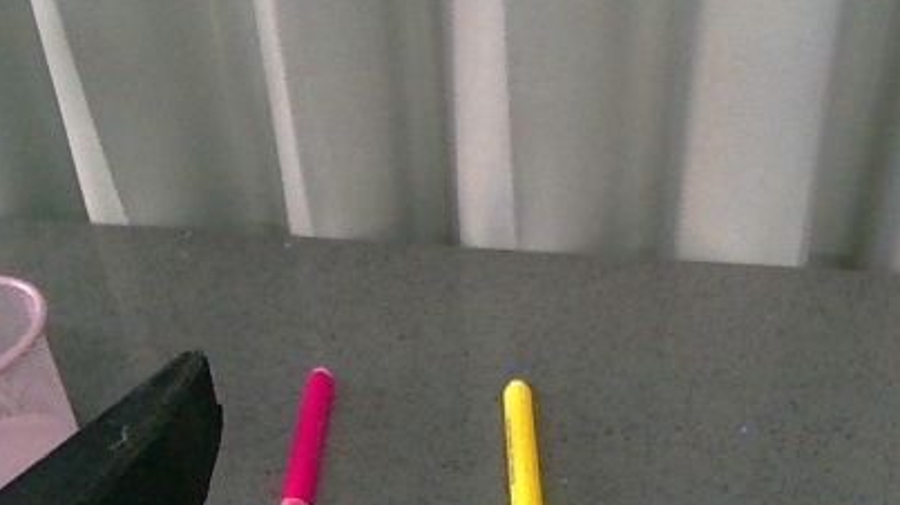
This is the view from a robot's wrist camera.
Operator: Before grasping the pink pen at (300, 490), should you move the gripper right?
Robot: No
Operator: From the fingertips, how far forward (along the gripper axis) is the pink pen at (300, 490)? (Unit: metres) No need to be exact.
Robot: Around 0.23 metres
